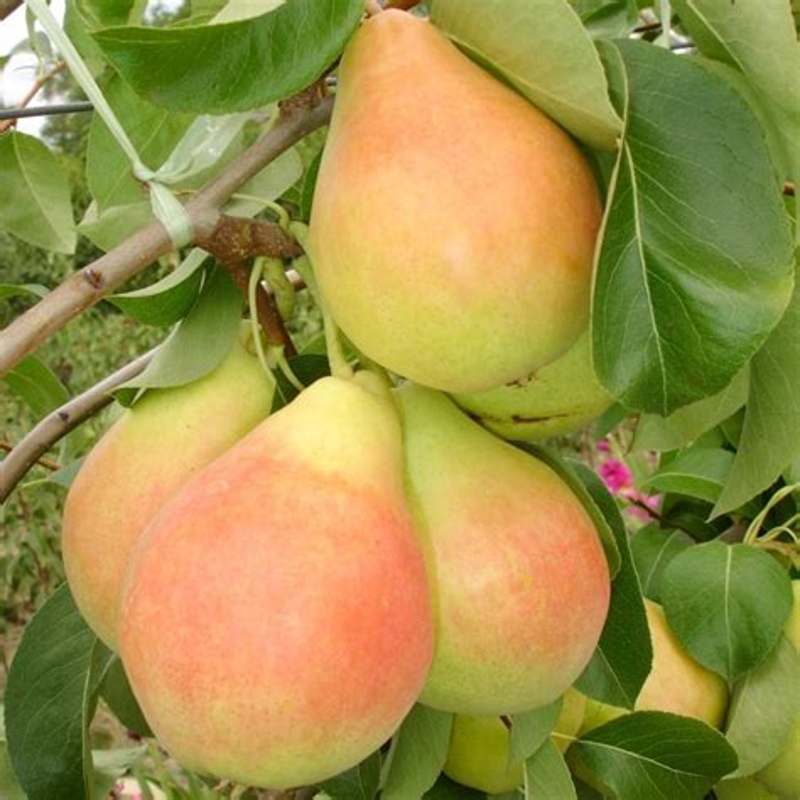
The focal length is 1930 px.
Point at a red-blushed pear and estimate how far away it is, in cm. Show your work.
Location: (286, 598)
Opposite edges: (228, 777), (356, 378)
Apparent size = √((356 − 228)² + (777 − 378)²) = 419 px
Actual size ≈ 10.0 cm
Distance = focal length × actual size ÷ apparent size = 1930 × 10.0 ÷ 419 = 46.1 cm
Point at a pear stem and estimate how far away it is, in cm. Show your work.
Location: (318, 297)
Opposite edges: (294, 223), (345, 377)
Apparent size = √((345 − 294)² + (377 − 223)²) = 162 px
Actual size ≈ 4.4 cm
Distance = focal length × actual size ÷ apparent size = 1930 × 4.4 ÷ 162 = 52.4 cm
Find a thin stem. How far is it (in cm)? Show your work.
Location: (255, 316)
Opposite edges: (255, 260), (272, 380)
Apparent size = √((272 − 255)² + (380 − 260)²) = 121 px
Actual size ≈ 3.4 cm
Distance = focal length × actual size ÷ apparent size = 1930 × 3.4 ÷ 121 = 54.2 cm
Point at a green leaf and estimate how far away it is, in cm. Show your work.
Location: (684, 237)
Opposite edges: (681, 405), (687, 61)
Apparent size = √((687 − 681)² + (405 − 61)²) = 344 px
Actual size ≈ 8.5 cm
Distance = focal length × actual size ÷ apparent size = 1930 × 8.5 ÷ 344 = 47.7 cm
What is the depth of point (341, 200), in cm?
48.1
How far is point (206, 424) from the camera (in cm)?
54.0
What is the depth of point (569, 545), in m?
0.512
